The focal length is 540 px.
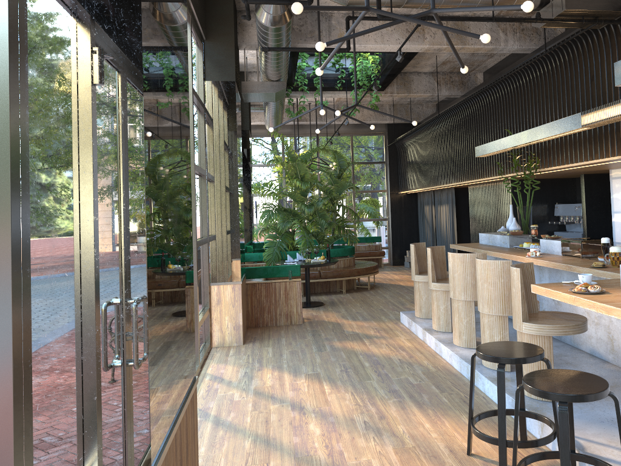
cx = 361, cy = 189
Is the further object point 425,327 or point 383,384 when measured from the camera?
point 425,327

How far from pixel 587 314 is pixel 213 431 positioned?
3.53m

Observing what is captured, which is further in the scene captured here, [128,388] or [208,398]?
[208,398]

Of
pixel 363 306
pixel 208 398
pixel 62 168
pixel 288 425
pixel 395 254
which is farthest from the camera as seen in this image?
pixel 395 254

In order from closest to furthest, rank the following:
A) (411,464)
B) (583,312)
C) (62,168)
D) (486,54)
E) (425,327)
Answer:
(62,168) → (411,464) → (583,312) → (425,327) → (486,54)

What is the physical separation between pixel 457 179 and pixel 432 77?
237cm

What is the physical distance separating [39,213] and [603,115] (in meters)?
4.53

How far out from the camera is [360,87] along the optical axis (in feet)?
35.3

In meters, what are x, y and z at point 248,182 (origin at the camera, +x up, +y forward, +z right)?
(0.14, 10.63, -2.23)

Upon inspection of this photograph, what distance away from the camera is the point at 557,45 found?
5856 millimetres

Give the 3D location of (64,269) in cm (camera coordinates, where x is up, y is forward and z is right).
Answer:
(-26, 174, -96)

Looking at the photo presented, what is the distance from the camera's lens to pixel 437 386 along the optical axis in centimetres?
482

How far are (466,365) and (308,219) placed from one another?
6.79 meters

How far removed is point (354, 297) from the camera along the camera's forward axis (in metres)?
9.97

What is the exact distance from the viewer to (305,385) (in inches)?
196

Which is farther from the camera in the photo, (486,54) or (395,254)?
(395,254)

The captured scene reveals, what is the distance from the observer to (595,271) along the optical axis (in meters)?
4.34

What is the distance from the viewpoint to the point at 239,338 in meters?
6.61

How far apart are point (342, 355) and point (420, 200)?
9.19m

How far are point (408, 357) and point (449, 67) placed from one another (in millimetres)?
6911

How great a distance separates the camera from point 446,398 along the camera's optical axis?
14.8 ft

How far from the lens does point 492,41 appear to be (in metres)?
8.10

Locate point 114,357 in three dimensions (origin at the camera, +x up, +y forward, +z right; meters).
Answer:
(-0.54, 1.75, -0.80)
